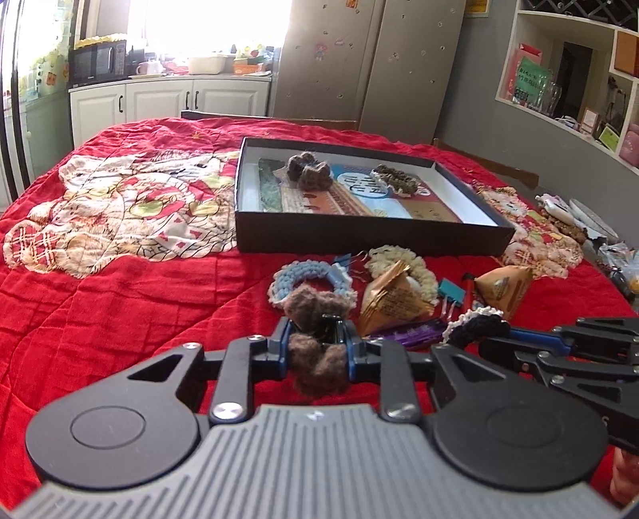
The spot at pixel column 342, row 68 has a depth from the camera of 123.5cm.
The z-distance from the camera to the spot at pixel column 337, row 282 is 22.8cm.
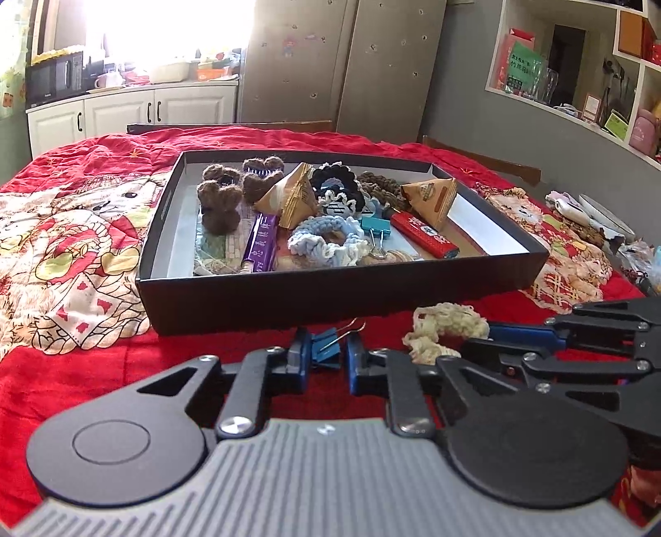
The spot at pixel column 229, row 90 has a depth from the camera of 139.9cm.
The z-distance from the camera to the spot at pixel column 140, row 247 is 20.8cm.
